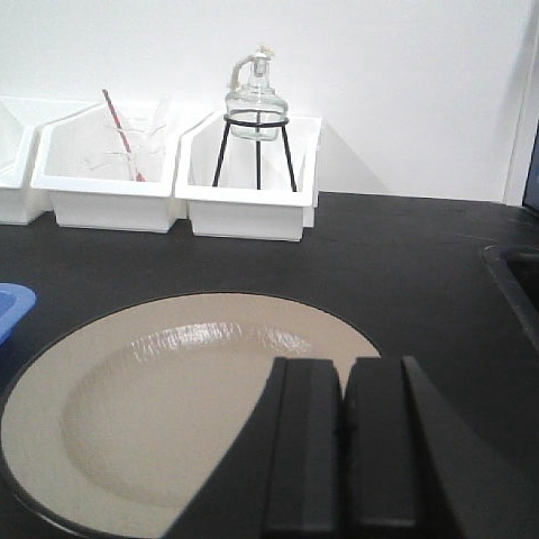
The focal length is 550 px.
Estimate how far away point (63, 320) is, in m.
0.475
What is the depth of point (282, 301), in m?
0.411
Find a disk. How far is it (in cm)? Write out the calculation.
Pixel: (156, 405)
Endpoints: (35, 500), (277, 299)
Apparent size = sqrt((277 - 35)^2 + (500 - 299)^2) = 315 px
Physical size: about 19.7 cm
Depth = focal length * physical size / apparent size = 550 * 19.7 / 315 = 34.4 cm
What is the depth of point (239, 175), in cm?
77.7
